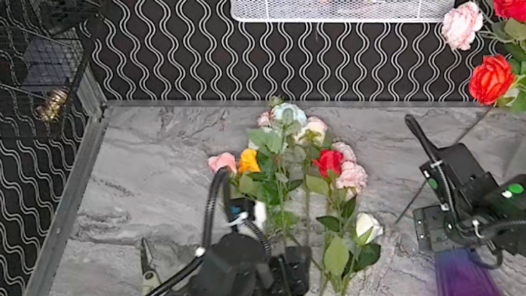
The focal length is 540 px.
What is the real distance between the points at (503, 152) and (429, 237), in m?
0.477
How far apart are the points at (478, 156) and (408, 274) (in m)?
0.320
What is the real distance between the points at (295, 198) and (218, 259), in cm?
47.7
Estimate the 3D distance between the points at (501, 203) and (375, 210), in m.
0.470
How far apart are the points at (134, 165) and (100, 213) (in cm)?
12.8
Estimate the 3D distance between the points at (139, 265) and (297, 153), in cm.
36.8
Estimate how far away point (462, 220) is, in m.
0.637
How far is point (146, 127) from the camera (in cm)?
118.7
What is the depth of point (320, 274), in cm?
96.1
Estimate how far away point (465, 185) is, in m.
0.647
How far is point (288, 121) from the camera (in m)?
1.081
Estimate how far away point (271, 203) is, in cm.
102.2
